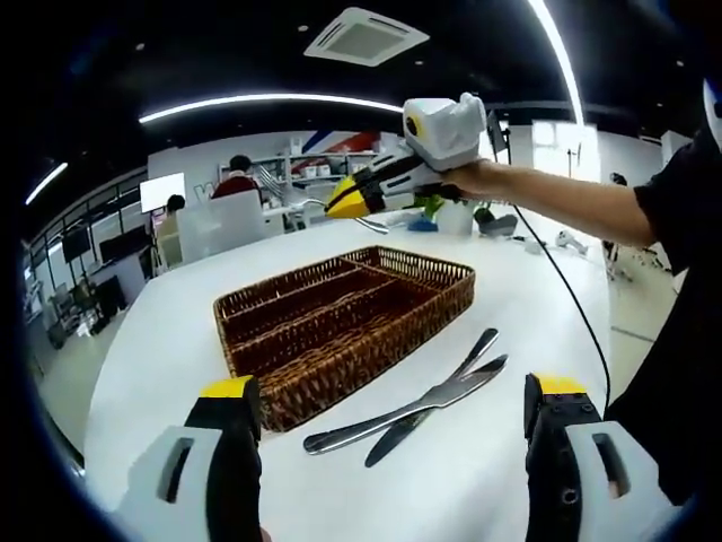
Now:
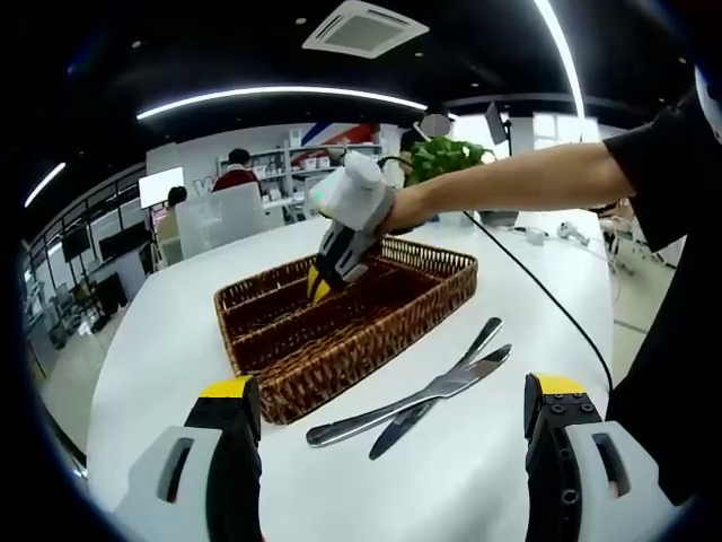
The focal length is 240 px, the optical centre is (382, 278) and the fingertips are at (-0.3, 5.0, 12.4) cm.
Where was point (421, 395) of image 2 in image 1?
[417, 405]
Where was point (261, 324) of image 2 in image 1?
[259, 333]
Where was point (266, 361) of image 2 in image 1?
[264, 370]
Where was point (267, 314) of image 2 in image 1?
[266, 323]
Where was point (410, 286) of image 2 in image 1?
[407, 297]
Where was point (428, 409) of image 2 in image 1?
[423, 418]
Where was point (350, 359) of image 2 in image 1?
[347, 369]
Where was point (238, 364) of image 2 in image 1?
[237, 372]
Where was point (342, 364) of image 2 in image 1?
[339, 374]
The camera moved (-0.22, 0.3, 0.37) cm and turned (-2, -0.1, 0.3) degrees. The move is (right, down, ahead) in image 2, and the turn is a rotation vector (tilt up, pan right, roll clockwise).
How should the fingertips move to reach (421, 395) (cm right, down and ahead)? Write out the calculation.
Same point in image 1: (417, 405)
Lens distortion: too large to triangulate
Estimated depth ≈ 20.0 cm
Right of the camera ≈ 3.6 cm
Down from the camera ≈ 10.8 cm
From the fingertips = (right, down, depth) - fingertips = (3.6, 10.8, 20.0) - (-0.3, 5.0, 12.4) = (3.9, 5.8, 7.6) cm
Between the fingers? no
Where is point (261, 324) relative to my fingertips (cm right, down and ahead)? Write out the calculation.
Same point in image 1: (259, 333)
Lens distortion: too large to triangulate
Estimated depth ≈ 30.2 cm
Right of the camera ≈ -17.0 cm
Down from the camera ≈ 6.5 cm
From the fingertips = (right, down, depth) - fingertips = (-17.0, 6.5, 30.2) - (-0.3, 5.0, 12.4) = (-16.7, 1.5, 17.8) cm
Between the fingers? no
